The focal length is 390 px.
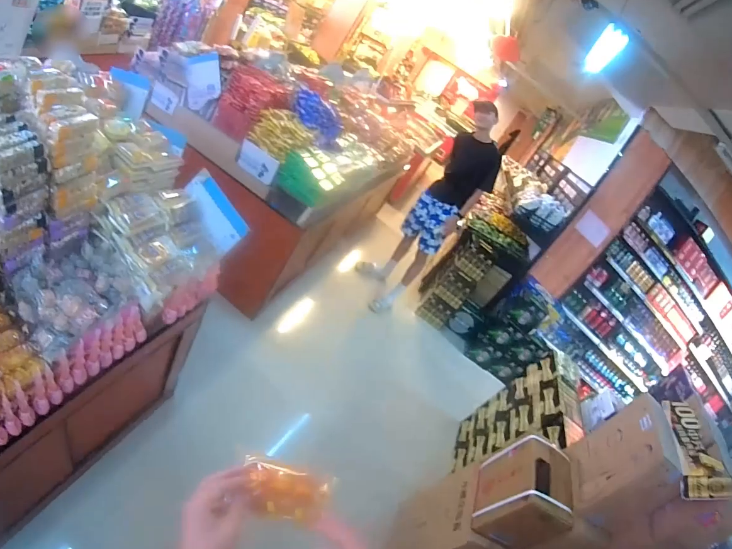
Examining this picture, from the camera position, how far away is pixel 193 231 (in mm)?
1047

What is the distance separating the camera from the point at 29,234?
60.7 centimetres

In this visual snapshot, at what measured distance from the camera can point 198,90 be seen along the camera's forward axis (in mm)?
1747

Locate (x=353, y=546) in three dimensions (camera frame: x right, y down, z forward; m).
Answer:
(-0.005, 0.305, 0.354)

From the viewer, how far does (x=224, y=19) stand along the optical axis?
3218 millimetres

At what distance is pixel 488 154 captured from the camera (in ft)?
8.226

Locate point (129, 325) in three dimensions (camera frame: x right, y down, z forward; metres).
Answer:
(-0.574, 0.131, 0.812)

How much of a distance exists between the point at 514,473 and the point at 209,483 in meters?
1.211

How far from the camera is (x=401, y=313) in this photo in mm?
3042

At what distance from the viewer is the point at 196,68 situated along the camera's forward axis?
170.3cm

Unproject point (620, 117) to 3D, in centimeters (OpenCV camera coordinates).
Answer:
(255.3, -149.6, 295.9)

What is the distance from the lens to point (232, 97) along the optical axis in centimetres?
167.8

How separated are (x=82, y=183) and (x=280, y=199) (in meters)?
1.213

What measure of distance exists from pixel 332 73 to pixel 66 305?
2.980 metres

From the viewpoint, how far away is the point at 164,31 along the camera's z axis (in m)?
3.216

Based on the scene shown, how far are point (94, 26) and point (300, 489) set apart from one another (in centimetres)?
330.6
